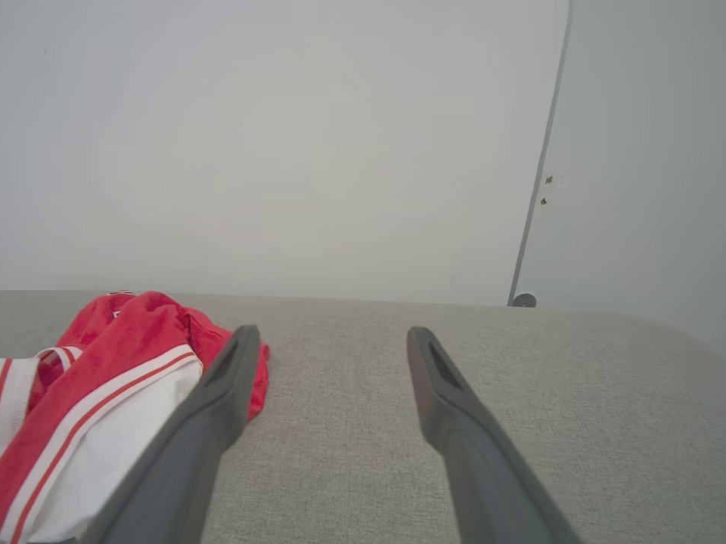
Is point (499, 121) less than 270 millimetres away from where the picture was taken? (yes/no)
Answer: No.
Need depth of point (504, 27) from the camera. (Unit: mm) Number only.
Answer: 513
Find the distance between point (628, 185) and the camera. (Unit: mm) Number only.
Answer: 648
